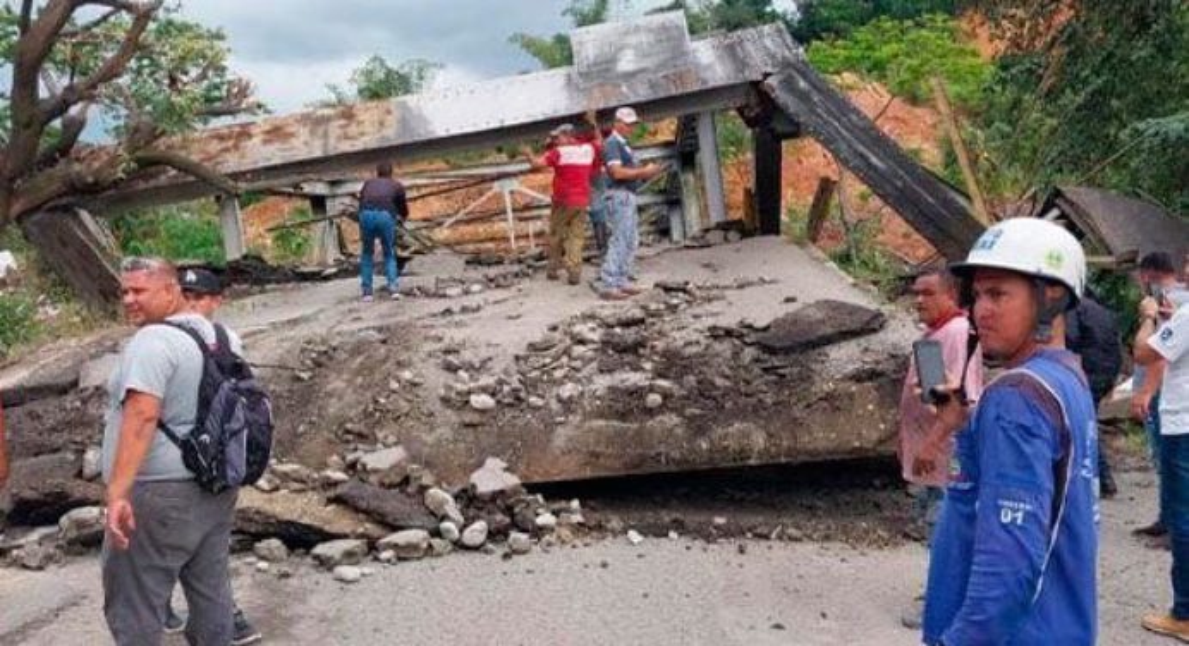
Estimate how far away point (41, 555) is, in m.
6.270
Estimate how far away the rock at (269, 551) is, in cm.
630.1
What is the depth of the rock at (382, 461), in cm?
708.2
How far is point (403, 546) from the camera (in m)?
6.281
